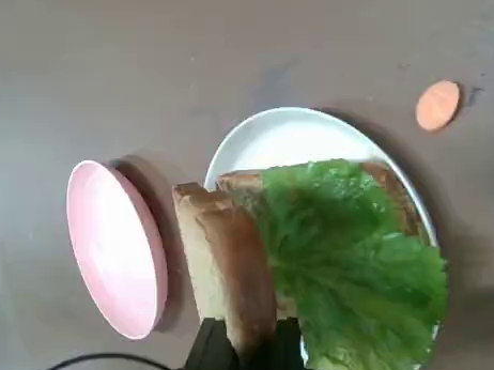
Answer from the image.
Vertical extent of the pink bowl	26 mm.
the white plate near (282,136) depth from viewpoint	260 mm.
